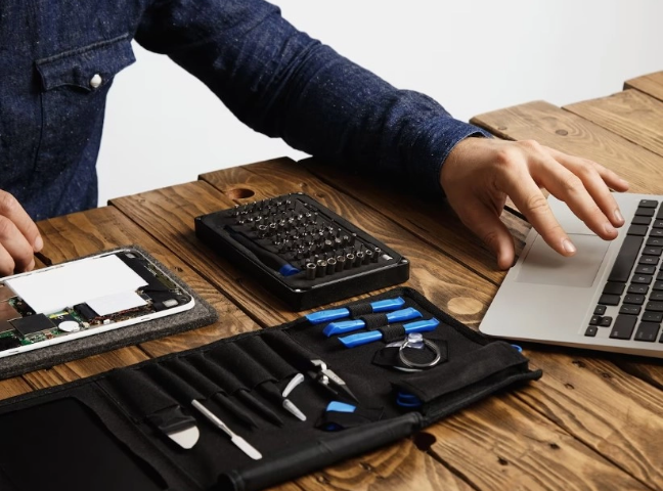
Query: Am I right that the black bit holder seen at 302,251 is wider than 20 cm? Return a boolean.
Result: False
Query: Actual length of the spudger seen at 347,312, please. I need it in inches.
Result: 3.2
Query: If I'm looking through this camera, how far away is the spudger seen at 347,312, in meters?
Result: 1.363
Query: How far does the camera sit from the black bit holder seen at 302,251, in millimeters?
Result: 1415
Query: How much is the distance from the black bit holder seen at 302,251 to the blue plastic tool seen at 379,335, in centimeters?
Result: 12.2
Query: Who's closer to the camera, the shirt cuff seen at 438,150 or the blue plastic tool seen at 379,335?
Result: blue plastic tool
